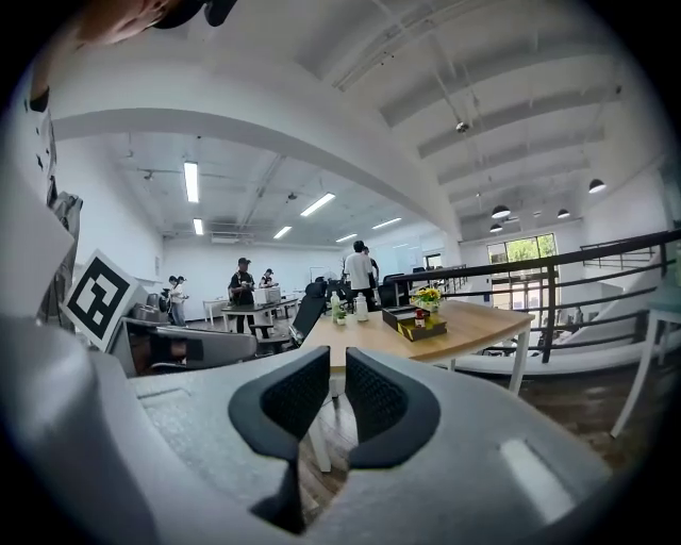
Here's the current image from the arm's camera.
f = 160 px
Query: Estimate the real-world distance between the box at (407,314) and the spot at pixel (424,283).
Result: 2.179 m.
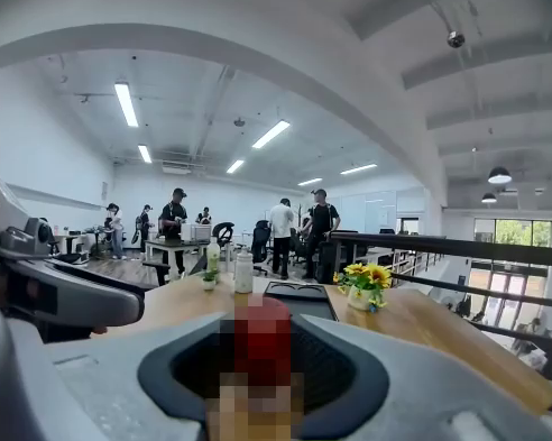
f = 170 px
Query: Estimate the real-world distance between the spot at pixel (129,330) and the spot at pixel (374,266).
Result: 0.798 m.
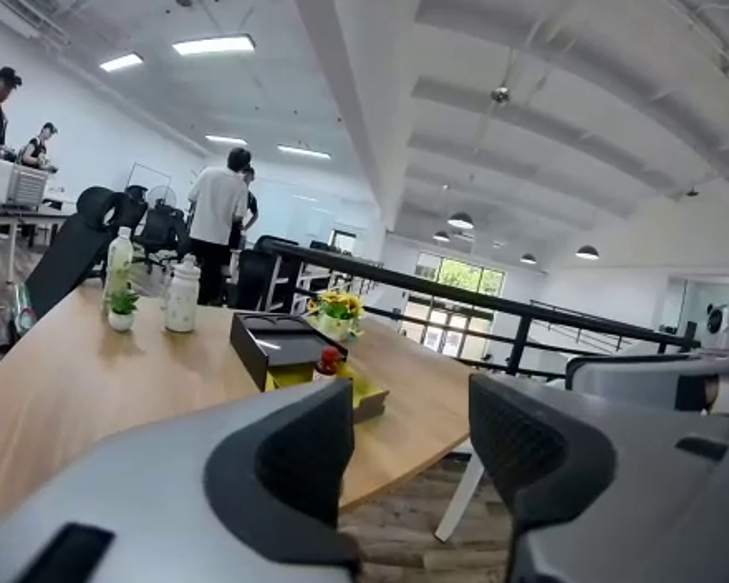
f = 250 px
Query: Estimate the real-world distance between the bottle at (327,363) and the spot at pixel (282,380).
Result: 0.095 m.
